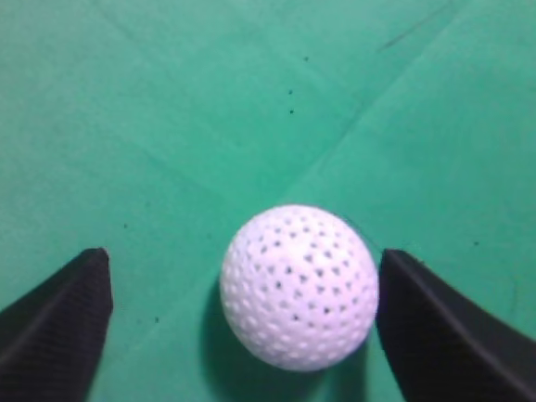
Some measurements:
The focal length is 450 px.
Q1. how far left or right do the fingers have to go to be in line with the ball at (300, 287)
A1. Right: 1.1 cm

